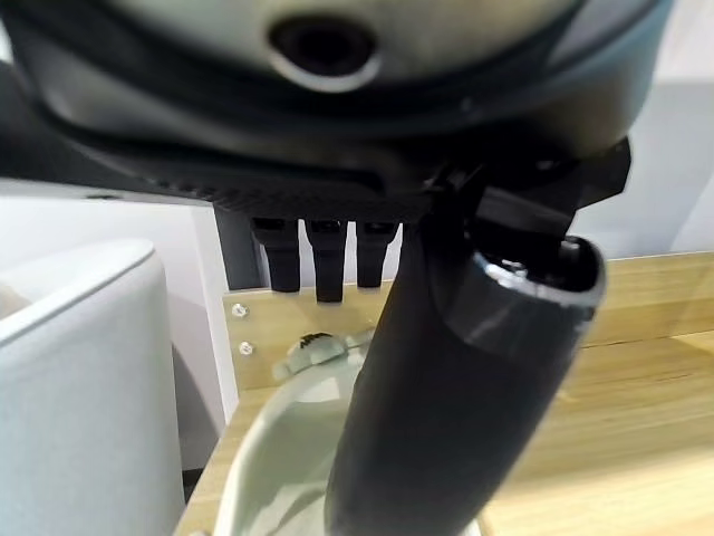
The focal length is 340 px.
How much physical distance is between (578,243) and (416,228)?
0.102 feet

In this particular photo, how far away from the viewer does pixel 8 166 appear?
2.50 inches

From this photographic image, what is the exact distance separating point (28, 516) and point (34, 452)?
0.218ft

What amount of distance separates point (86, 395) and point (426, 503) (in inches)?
18.77

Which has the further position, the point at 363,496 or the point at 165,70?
the point at 363,496

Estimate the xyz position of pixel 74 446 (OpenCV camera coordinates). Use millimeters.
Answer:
(-338, 187, 379)

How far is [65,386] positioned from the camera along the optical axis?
37.5 centimetres

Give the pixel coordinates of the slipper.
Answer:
(292, 447)

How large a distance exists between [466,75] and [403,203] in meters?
0.026

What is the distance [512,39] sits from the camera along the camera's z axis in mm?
40

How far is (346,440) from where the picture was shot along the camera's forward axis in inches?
3.47

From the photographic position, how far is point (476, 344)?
0.185ft

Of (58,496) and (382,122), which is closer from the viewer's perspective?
(382,122)

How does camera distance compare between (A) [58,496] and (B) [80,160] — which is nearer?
(B) [80,160]

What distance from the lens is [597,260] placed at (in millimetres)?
63

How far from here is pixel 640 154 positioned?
327mm

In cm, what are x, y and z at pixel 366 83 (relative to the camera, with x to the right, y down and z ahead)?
(-0.1, -2.6, 4.4)

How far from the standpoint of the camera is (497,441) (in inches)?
2.62
